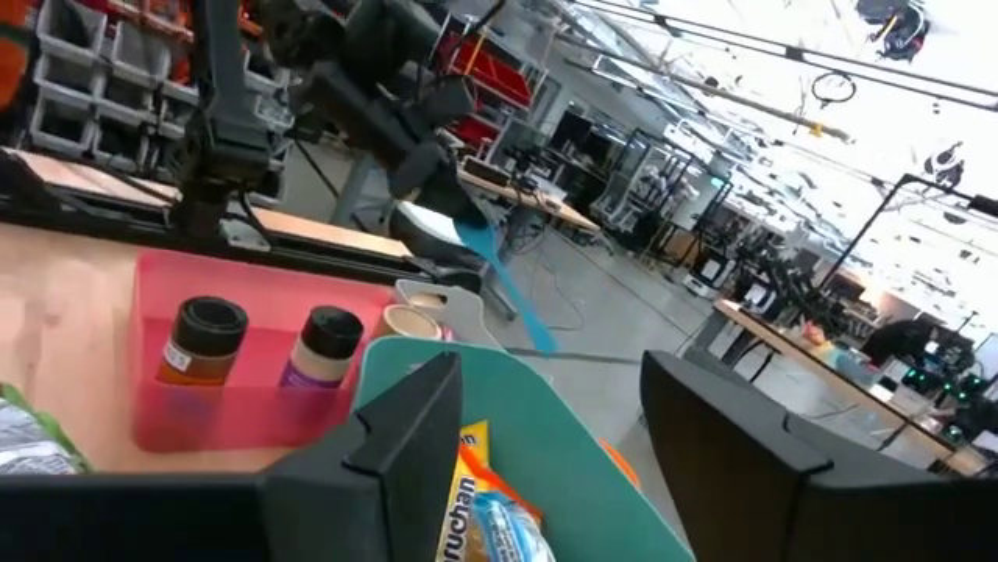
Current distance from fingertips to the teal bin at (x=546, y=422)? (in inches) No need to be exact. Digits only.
14
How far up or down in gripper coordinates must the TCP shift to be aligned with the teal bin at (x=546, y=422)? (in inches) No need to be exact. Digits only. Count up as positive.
-9
